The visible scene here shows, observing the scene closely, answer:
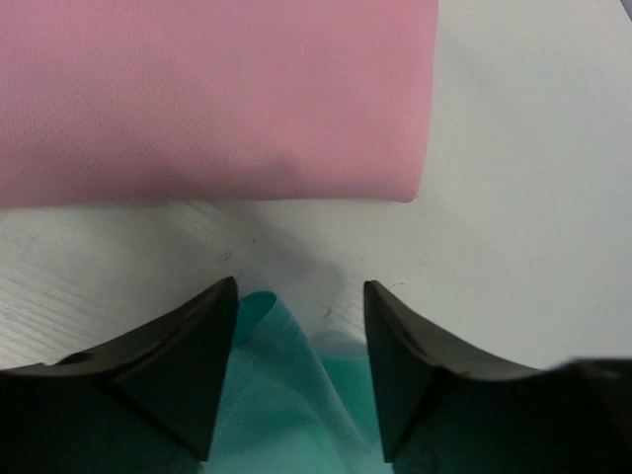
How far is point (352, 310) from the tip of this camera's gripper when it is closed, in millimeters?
39

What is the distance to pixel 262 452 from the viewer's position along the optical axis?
16.0cm

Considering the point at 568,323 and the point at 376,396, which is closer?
the point at 376,396

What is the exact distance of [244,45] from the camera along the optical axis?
119 mm

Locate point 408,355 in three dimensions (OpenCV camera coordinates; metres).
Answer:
(0.019, 0.024, 0.080)

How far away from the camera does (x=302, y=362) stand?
0.16 meters

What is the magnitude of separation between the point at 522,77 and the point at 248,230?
16.4 cm

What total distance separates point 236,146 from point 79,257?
68 millimetres

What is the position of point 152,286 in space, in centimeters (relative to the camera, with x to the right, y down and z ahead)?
(-6.0, 1.7, 14.3)

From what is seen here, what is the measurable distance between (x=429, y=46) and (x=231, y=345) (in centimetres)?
13.6

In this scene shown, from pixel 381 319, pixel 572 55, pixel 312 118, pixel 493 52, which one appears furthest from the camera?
pixel 572 55

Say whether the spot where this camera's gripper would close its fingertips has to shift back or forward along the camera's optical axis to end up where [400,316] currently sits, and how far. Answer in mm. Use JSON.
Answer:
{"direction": "back", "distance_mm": 47}

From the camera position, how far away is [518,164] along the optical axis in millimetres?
207

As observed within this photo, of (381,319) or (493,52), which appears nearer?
(381,319)

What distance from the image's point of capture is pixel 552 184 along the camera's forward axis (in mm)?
218

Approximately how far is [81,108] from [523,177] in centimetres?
20.6

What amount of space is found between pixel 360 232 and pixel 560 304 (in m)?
0.15

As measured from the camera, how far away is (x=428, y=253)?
0.19 metres

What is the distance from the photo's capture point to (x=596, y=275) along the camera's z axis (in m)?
0.24

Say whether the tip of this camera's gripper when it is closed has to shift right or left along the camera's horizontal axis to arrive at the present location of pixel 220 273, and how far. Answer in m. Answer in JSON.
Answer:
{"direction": "left", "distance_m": 0.032}

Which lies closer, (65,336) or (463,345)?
(463,345)

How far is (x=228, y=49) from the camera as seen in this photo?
0.385 ft

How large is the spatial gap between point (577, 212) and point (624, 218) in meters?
0.05

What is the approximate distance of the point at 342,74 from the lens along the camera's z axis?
133 mm

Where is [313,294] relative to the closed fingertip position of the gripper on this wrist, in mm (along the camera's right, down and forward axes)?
(5, 6, 19)

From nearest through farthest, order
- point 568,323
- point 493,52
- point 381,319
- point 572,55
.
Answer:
point 381,319 < point 493,52 < point 572,55 < point 568,323

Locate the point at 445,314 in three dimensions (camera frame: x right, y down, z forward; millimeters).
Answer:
(68, 38, 199)
